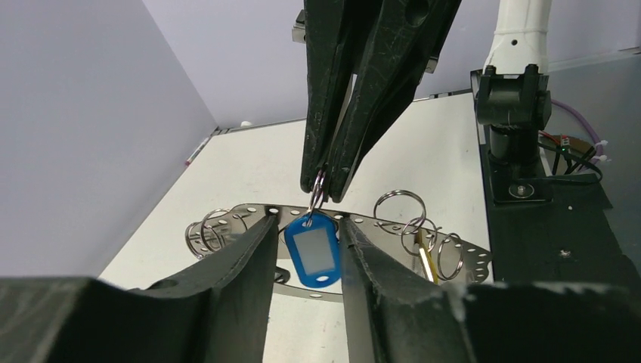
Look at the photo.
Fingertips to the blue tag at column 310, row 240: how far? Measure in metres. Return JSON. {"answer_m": 0.008}
